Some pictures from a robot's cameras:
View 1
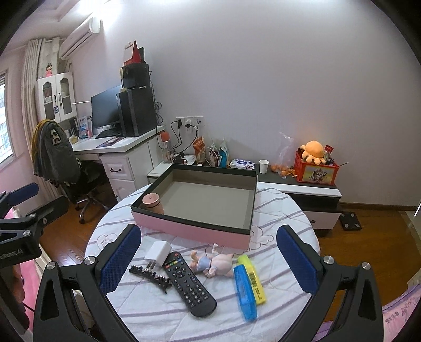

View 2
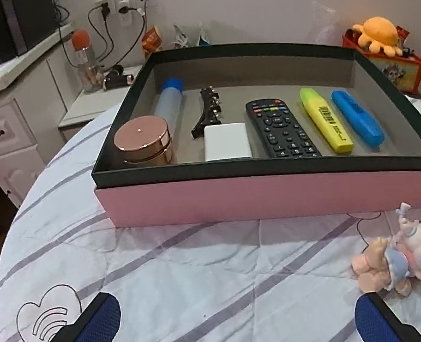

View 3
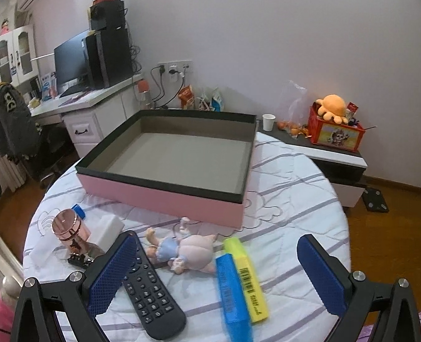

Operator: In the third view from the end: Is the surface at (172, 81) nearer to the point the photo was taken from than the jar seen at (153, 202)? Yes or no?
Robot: No
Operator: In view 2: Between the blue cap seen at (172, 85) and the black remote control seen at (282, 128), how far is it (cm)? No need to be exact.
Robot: 15 centimetres
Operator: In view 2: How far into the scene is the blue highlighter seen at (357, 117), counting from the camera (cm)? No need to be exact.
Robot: 27 centimetres
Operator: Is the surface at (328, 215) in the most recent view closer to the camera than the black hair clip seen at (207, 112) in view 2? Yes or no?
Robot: Yes
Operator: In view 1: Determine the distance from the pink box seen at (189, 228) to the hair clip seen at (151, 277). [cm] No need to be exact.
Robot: 13 centimetres
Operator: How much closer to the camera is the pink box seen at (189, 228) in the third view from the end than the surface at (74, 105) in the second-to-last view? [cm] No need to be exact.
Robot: 69 centimetres
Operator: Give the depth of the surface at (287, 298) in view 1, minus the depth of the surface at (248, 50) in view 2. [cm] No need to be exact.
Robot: -15 centimetres
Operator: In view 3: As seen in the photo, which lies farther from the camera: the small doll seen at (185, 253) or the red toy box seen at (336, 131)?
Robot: The red toy box
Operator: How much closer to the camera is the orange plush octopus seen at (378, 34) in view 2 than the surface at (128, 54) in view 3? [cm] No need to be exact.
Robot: 16 centimetres
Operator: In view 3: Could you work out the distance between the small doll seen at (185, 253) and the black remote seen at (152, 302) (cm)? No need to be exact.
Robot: 6 centimetres
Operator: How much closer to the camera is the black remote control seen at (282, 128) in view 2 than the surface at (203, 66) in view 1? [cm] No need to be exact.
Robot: 76 centimetres
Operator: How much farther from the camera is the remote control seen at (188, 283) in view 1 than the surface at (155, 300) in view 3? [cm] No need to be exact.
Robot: 8 centimetres
